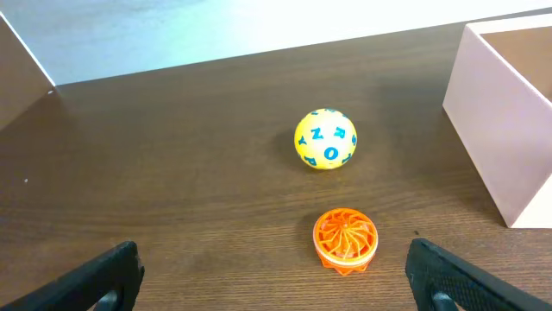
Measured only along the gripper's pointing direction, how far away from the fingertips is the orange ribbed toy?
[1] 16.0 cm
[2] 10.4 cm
[2]
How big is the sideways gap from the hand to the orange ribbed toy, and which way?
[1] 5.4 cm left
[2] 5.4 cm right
[2]
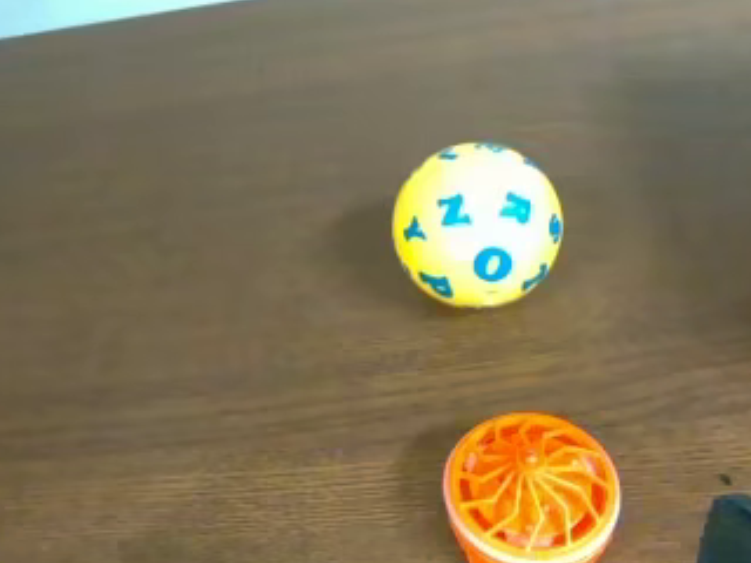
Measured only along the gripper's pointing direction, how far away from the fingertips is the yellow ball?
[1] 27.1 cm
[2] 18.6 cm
[2]
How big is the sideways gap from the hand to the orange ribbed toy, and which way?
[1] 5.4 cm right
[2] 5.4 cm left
[1]
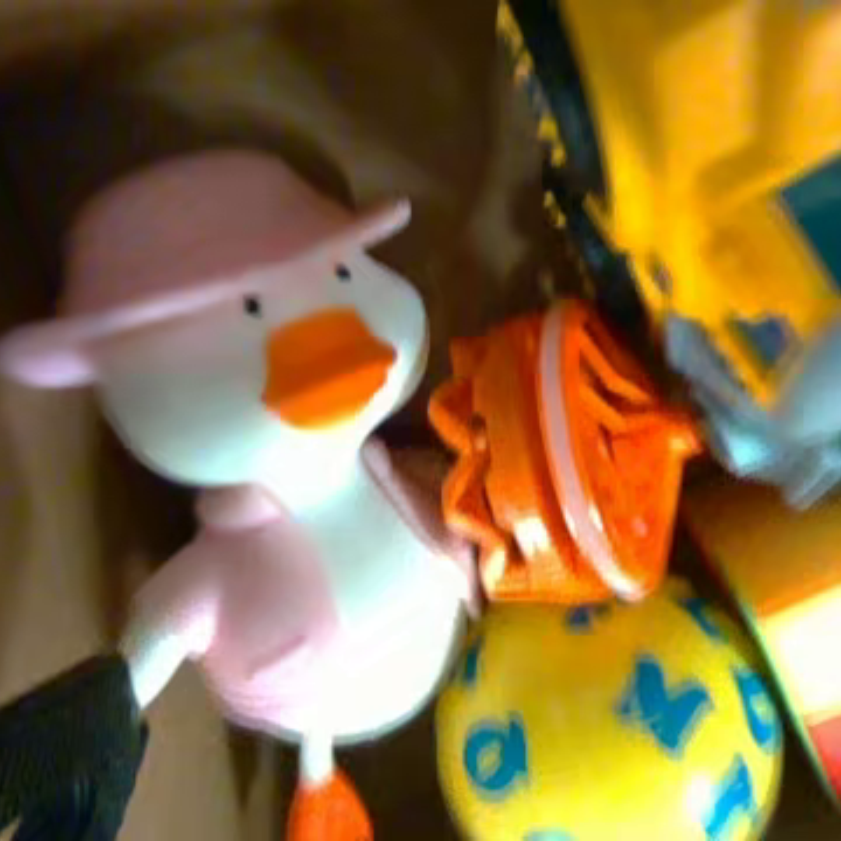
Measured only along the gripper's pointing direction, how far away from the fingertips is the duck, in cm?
2.7 cm
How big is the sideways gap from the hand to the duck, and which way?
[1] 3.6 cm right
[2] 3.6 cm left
[2]
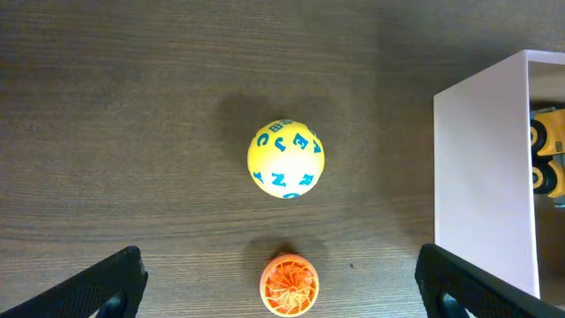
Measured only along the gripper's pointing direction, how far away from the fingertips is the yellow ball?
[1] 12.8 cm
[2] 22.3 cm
[1]
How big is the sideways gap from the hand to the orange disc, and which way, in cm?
0.5 cm right
